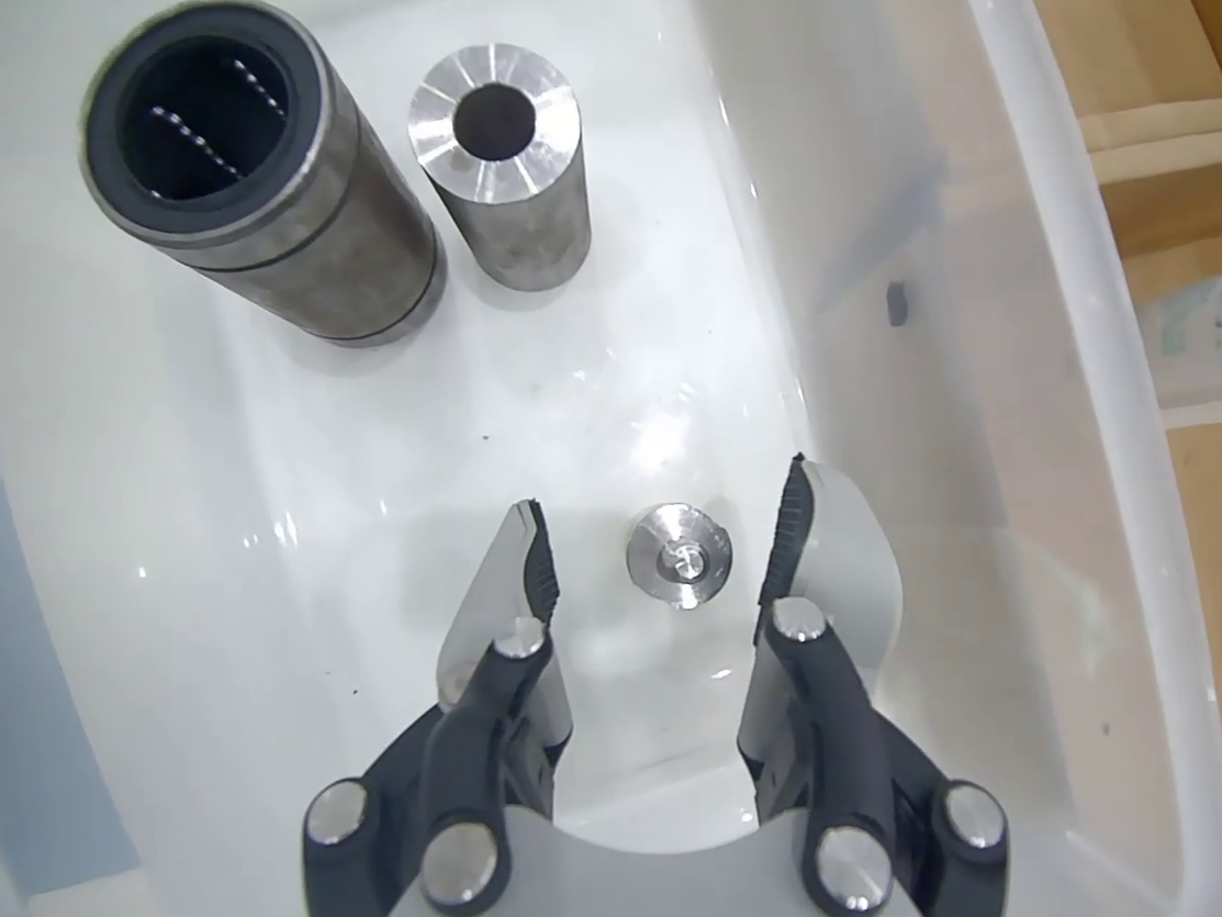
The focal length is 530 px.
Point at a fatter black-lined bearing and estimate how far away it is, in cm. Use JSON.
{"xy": [260, 175], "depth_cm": 9.1}
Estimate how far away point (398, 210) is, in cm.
12.6
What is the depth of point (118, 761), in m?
0.149
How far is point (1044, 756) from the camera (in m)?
0.112
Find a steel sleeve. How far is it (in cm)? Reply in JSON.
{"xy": [505, 170], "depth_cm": 11.3}
